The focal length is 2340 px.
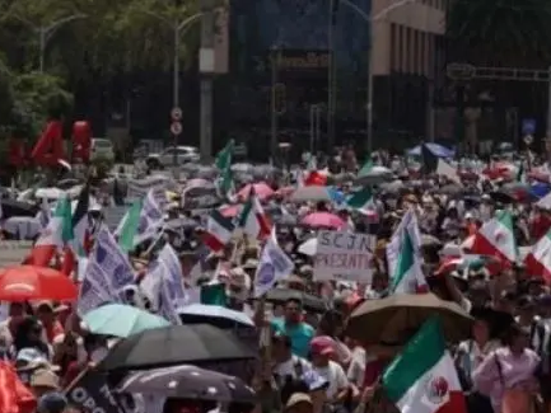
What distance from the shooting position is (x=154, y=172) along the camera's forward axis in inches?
2494

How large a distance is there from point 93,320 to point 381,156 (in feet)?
210

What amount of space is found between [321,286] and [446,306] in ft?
22.3

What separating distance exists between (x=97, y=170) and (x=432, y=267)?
35.8 metres

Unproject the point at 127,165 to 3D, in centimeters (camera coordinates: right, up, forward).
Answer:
(-498, 137, 7889)

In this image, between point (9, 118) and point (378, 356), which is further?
point (9, 118)

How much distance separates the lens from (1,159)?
2469 inches

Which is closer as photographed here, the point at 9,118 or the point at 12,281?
the point at 12,281

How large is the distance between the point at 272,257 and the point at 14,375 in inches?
471

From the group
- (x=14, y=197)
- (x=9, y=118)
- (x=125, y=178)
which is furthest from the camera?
(x=9, y=118)

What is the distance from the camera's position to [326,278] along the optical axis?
20.9 metres

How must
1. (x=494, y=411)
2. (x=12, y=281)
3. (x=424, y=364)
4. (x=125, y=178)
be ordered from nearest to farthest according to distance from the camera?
1. (x=424, y=364)
2. (x=494, y=411)
3. (x=12, y=281)
4. (x=125, y=178)

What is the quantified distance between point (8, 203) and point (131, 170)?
3448cm

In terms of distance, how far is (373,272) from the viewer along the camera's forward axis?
23.4 m

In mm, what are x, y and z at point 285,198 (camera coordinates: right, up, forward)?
(174, 131, 40003)

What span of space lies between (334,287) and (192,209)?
1631 centimetres

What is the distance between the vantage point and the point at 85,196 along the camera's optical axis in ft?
90.0

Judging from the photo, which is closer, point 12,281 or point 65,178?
point 12,281

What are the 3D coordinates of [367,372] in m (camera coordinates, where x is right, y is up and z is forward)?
(0.60, -1.09, 15.27)

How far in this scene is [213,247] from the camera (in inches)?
1059

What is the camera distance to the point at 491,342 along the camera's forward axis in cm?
1522

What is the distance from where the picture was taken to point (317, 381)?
13.7 m

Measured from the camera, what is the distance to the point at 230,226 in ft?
91.0
